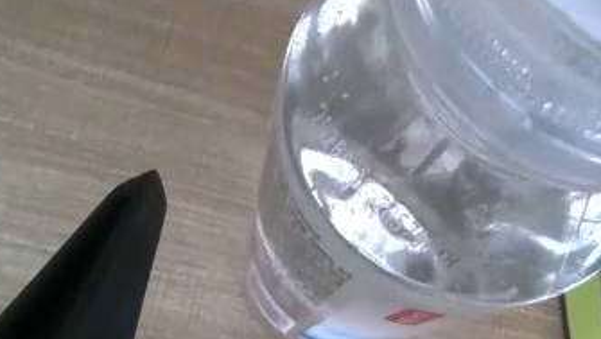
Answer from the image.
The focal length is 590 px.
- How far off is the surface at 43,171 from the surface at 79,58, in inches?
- It comes to 1.9in.
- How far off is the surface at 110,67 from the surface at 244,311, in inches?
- It comes to 4.4in.
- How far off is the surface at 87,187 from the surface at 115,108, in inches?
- It comes to 1.3in.
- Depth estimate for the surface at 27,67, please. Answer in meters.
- Close to 0.241m.
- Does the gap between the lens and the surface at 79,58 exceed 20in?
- no
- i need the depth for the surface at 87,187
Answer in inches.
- 8.9in, roughly.
